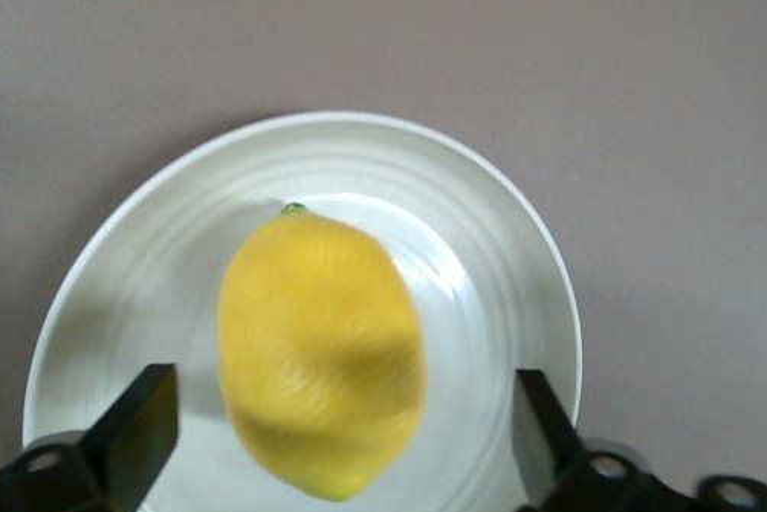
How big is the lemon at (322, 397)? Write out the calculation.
Real span ≈ 7.7 cm
Opposite edges: (317, 216), (326, 499)
Apparent span = √((326 - 317)² + (499 - 216)²) = 283 px
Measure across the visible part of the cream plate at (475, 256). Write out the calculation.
Real span ≈ 18.5 cm
Opposite edges: (45, 323), (578, 323)
Apparent span = 578 - 45 = 533 px
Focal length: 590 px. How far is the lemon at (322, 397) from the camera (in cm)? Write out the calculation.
Depth = focal length · real span / apparent span = 590 · 7.7 / 283 = 16.1 cm
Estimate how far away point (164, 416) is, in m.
0.142
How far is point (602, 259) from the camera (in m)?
0.267
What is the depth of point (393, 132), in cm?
21.0
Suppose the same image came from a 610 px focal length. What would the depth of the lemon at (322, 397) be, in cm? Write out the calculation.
Depth = focal length · real span / apparent span = 610 · 7.7 / 283 = 16.6 cm
